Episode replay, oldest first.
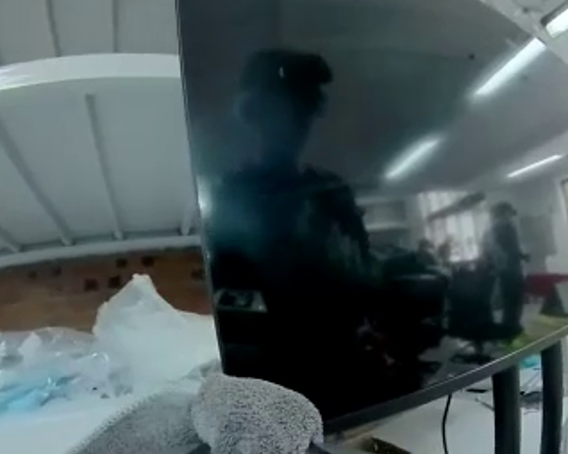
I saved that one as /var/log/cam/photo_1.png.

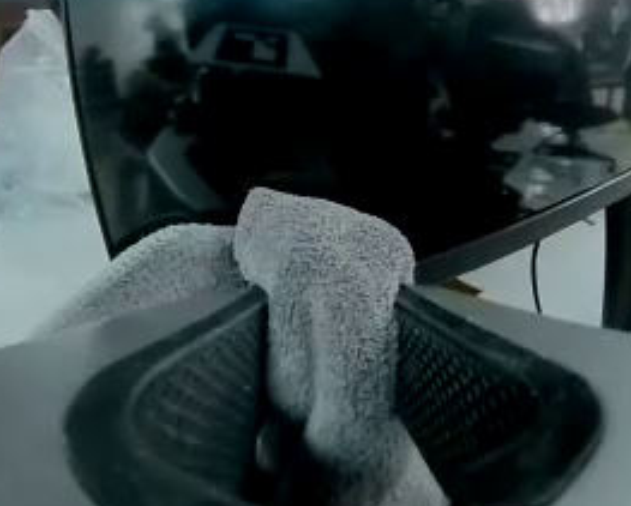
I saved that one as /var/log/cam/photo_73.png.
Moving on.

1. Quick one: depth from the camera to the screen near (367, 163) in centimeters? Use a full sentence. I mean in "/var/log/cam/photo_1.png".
Looking through the camera, the screen near (367, 163) is about 23.2 centimeters away.
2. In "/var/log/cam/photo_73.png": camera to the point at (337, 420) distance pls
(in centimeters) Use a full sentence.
From the lens, the point at (337, 420) is about 9.9 centimeters away.
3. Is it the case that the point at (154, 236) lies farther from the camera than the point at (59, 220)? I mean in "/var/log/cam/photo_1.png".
Yes
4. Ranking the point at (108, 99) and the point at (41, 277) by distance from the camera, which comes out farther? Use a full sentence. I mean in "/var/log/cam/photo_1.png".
Between the point at (41, 277) and the point at (108, 99), the one that lies farther from the camera is the point at (41, 277).
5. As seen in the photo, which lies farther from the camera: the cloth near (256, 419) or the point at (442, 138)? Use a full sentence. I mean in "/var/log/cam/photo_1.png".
Of the cloth near (256, 419) and the point at (442, 138), the one farther from the camera is the point at (442, 138).
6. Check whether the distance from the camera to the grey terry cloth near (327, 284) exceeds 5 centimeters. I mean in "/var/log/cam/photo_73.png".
Yes
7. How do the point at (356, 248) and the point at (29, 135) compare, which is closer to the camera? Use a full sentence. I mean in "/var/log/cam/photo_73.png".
Of the point at (356, 248) and the point at (29, 135), the one in front from the camera's view is the point at (356, 248).
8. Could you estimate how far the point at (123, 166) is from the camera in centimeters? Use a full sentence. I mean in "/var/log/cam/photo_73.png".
Seen from the camera, the point at (123, 166) lies at a depth of 9.8 centimeters.
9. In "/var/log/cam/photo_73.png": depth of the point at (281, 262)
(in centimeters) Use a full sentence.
The point at (281, 262) sits 9.9 centimeters from the camera.
